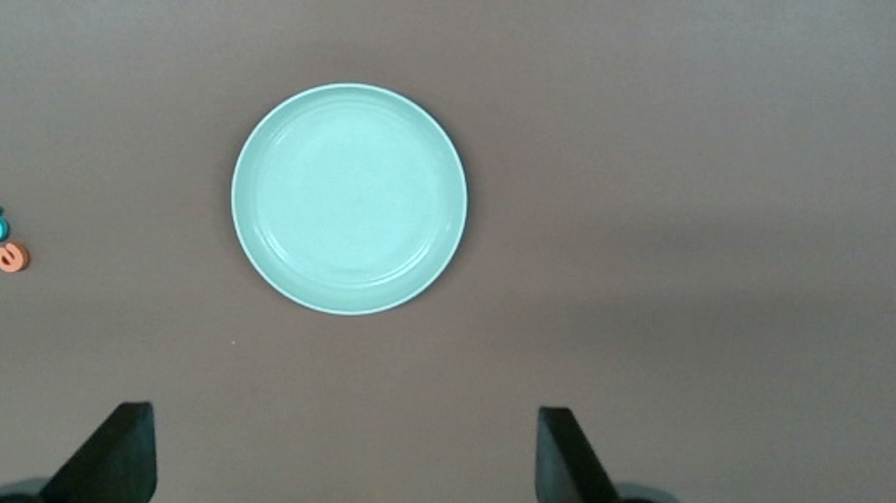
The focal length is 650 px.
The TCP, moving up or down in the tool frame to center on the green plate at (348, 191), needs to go 0.007 m up.
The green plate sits 0.568 m from the camera.
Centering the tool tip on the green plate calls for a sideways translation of 0.026 m left.
